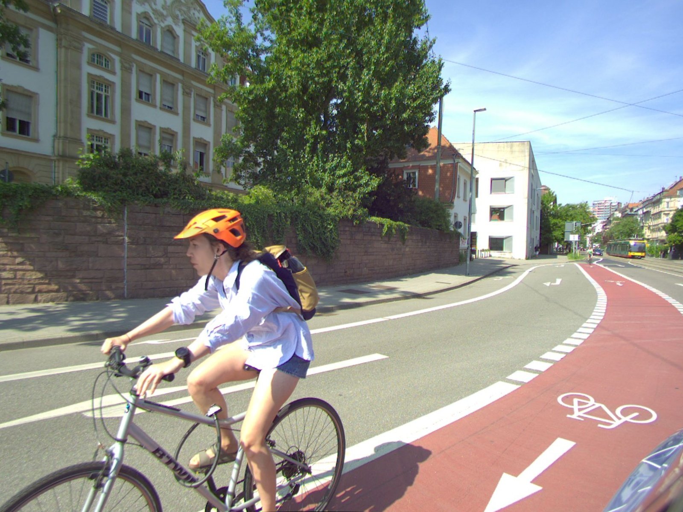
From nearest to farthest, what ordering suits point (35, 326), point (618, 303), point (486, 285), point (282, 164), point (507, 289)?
point (35, 326) → point (618, 303) → point (507, 289) → point (486, 285) → point (282, 164)

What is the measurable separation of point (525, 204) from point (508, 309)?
44.5m

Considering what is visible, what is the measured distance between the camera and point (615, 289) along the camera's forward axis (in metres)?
16.7

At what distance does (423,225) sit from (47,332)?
2018 cm

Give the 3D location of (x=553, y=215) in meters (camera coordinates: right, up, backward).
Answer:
(38.02, 7.07, -78.45)

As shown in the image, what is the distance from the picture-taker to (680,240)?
73.1m

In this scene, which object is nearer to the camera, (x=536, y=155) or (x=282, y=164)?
(x=282, y=164)

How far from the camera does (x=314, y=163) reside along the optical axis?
67.4ft

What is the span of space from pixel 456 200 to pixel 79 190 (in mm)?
26539

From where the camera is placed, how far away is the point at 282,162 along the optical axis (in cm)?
1925

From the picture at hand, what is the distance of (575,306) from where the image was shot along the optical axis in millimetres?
11919

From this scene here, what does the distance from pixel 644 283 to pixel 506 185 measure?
116 feet

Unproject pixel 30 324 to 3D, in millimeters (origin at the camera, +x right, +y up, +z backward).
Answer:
(-5459, -1157, -7140)

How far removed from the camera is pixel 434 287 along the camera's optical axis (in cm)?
1597

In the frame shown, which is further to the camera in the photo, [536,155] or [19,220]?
[536,155]

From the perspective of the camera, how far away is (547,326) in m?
8.75

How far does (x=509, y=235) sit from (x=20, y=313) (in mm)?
52008

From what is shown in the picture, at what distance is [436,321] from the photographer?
9171mm

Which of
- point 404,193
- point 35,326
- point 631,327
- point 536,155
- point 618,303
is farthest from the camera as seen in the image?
point 536,155

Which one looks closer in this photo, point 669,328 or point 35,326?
point 35,326

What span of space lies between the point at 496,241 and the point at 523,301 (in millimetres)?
49168

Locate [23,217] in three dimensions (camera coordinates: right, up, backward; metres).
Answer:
(-6.83, 0.80, -8.71)

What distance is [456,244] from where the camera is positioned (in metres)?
30.7
